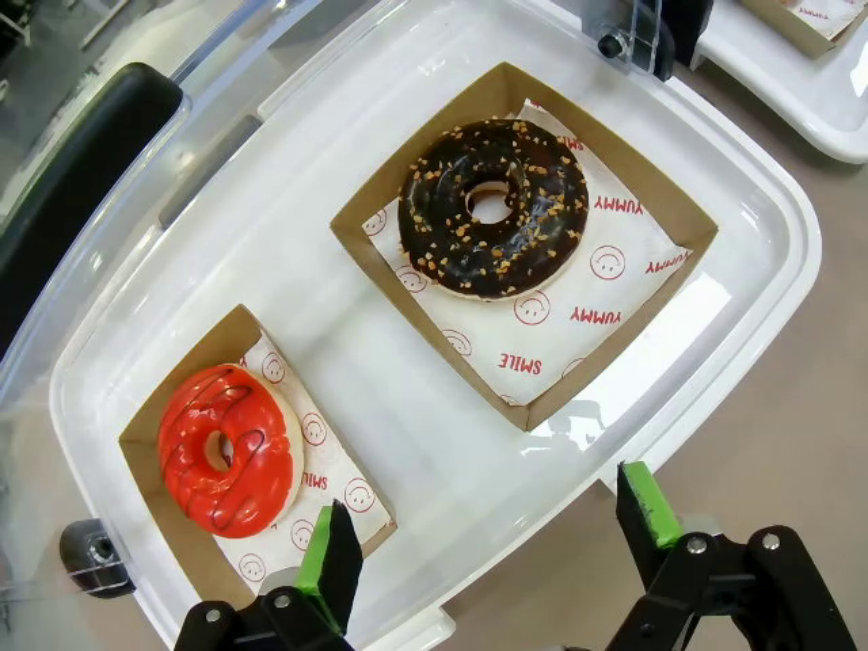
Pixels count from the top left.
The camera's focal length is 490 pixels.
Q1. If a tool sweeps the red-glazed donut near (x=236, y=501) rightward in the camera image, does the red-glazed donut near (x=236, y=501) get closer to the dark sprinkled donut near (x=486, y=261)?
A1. Yes

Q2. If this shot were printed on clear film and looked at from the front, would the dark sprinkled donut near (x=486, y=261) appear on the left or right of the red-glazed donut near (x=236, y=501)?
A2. Right

